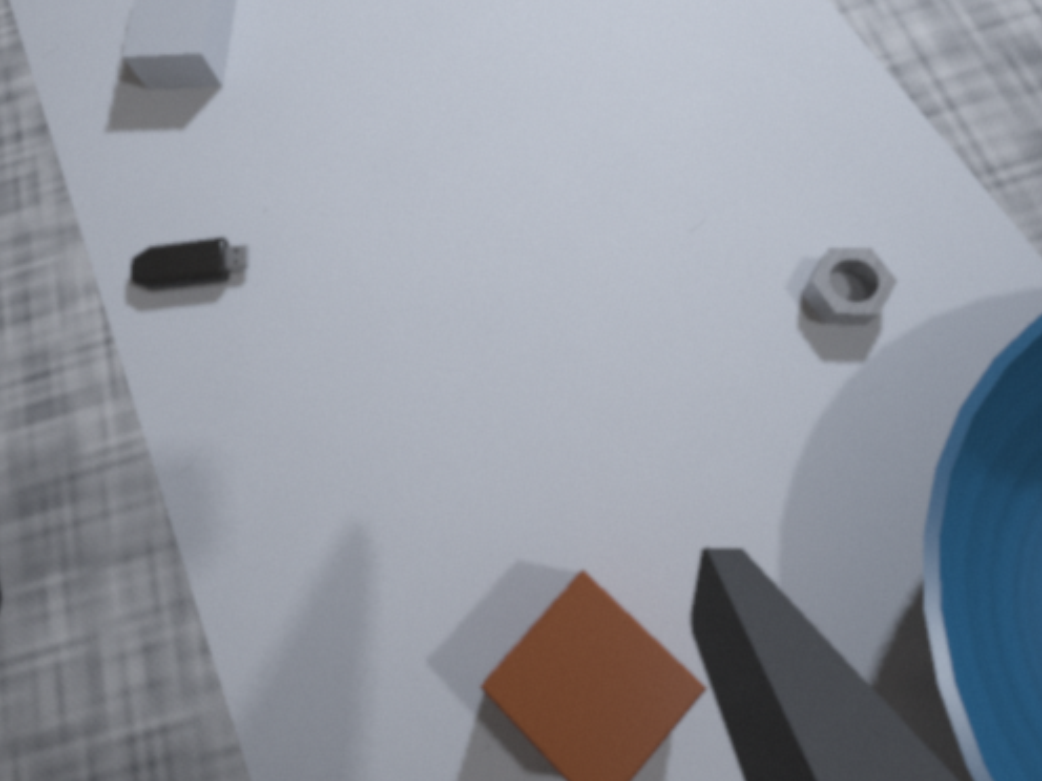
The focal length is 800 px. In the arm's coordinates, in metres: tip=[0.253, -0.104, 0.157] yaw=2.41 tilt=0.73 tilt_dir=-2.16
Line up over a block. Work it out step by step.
Block: pixel (593, 689)
Where the gripper would land if lowered straight down: (462, 582)
Offset right in the image ≈ 0.032 m
Offset up in the image ≈ -0.021 m
Image right, in the arm's axes = (cos(yaw), sin(yaw)) = (cos(2.41), sin(2.41)) = (-0.744, 0.668)
Image up, in the arm's axes = (-sin(yaw), cos(yaw)) = (-0.668, -0.744)
Move = offset right * image right + offset up * image up = 0.032 * (-0.744, 0.668) + (-0.021) * (-0.668, -0.744) = (-0.010, 0.037) m
Goal = tip + move = (0.253, -0.104) + (-0.010, 0.037) = (0.243, -0.067) m
Distance to move = sqrt((-0.010)^2 + 0.037^2) = 0.038 m
Lined up before the move (within 0.02 m)? 0.038 >= 0.02, so no
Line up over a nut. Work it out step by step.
Nut: pixel (862, 271)
Where the gripper would land if lowered straight down: (462, 582)
Offset right in the image ≈ 0.112 m
Offset up in the image ≈ 0.085 m
Image right, in the arm's axes = (cos(yaw), sin(yaw)) = (cos(2.41), sin(2.41)) = (-0.744, 0.668)
Image up, in the arm's axes = (-sin(yaw), cos(yaw)) = (-0.668, -0.744)
Move = offset right * image right + offset up * image up = 0.112 * (-0.744, 0.668) + 0.085 * (-0.668, -0.744) = (-0.140, 0.012) m
Goal = tip + move = (0.253, -0.104) + (-0.140, 0.012) = (0.113, -0.092) m
Distance to move = sqrt((-0.140)^2 + 0.012^2) = 0.141 m
Lined up before the move (within 0.02 m)? 0.141 >= 0.02, so no
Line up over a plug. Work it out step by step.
Plug: pixel (188, 263)
Where the gripper would land if lowered straight down: (462, 582)
Offset right in the image ≈ -0.086 m
Offset up in the image ≈ 0.092 m
Image right, in the arm's axes = (cos(yaw), sin(yaw)) = (cos(2.41), sin(2.41)) = (-0.744, 0.668)
Image up, in the arm's axes = (-sin(yaw), cos(yaw)) = (-0.668, -0.744)
Move = offset right * image right + offset up * image up = -0.086 * (-0.744, 0.668) + 0.092 * (-0.668, -0.744) = (0.003, -0.126) m
Goal = tip + move = (0.253, -0.104) + (0.003, -0.126) = (0.256, -0.230) m
Distance to move = sqrt(0.003^2 + (-0.126)^2) = 0.126 m
Lined up before the move (within 0.02 m)? 0.126 >= 0.02, so no
